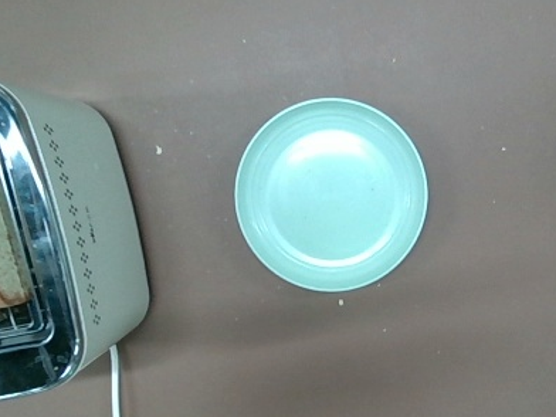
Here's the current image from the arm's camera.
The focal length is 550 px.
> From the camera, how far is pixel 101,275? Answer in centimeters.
Roughly 49.7 cm from the viewpoint.
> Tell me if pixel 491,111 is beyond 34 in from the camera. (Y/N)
N
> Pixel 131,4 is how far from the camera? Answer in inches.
About 23.7 in from the camera.
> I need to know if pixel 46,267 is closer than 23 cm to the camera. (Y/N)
N
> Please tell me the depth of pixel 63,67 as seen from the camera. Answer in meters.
The depth is 0.613 m.
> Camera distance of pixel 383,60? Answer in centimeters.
About 57.8 cm from the camera.
